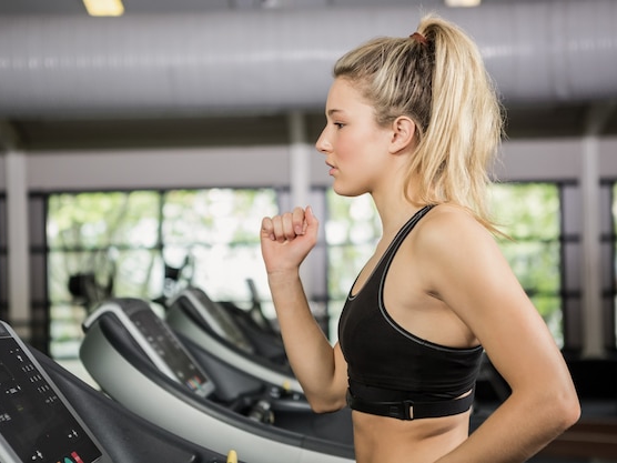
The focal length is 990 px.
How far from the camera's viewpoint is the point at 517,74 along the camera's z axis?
434 centimetres

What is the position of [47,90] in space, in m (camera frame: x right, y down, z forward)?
(-1.21, -0.65, 4.54)

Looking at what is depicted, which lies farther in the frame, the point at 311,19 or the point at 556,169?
the point at 556,169

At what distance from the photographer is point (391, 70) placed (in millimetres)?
1123

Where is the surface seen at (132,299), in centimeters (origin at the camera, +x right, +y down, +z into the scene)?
(-37, 14, 208)

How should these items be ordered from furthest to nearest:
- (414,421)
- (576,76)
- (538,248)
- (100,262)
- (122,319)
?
(538,248), (100,262), (576,76), (122,319), (414,421)

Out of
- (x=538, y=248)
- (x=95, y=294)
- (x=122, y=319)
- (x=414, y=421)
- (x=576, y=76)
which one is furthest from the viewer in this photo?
(x=538, y=248)

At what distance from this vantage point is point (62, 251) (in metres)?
9.78

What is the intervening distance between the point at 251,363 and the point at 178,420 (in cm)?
103

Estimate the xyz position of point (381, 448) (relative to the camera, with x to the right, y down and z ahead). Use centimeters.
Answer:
(8, 24, 110)

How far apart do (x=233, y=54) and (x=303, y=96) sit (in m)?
0.37

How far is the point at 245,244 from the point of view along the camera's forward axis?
9.70 m

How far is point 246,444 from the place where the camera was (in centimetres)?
177

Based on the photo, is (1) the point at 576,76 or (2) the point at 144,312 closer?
(2) the point at 144,312

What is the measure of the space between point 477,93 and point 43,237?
9113 mm

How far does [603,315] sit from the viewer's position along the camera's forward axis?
9.42 m

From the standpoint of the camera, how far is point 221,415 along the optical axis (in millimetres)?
1794

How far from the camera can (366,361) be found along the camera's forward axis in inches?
41.9

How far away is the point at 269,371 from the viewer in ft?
9.13

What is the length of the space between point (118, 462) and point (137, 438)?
0.15 ft

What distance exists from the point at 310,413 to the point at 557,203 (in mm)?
7455

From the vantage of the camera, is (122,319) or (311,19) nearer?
(122,319)

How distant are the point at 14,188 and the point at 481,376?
16.4ft
